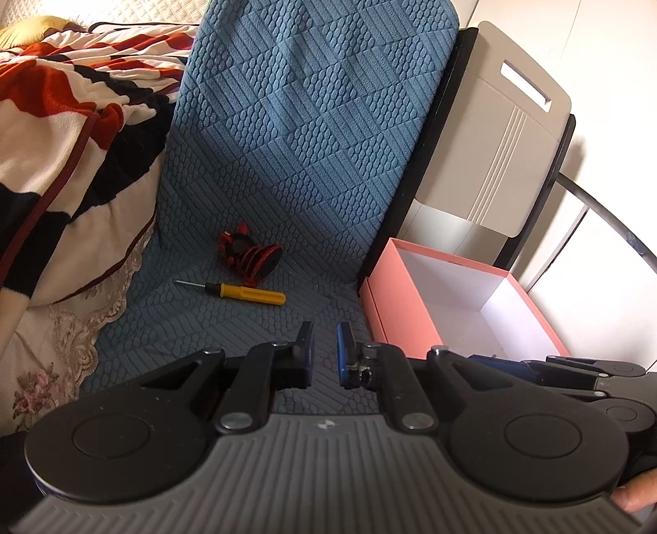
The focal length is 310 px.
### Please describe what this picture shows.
The picture shows a black two-jawed gripper above a blue quilted surface on which a small hand tool and a red and black object lie, with a patterned blanket to the left and an open pink box to the right.

### Who's closer to the camera, the point at x=366, y=265 or the open pink box at x=407, y=325?
Comparing the point at x=366, y=265 with the open pink box at x=407, y=325, the nearer to the camera is the open pink box at x=407, y=325.

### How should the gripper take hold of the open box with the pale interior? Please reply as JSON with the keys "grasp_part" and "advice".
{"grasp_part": "one of the upright side walls", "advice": "Place one jaw inside the box and the other outside, then close gently so that the wall is not crushed."}

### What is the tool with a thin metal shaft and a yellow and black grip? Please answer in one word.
Screwdriver

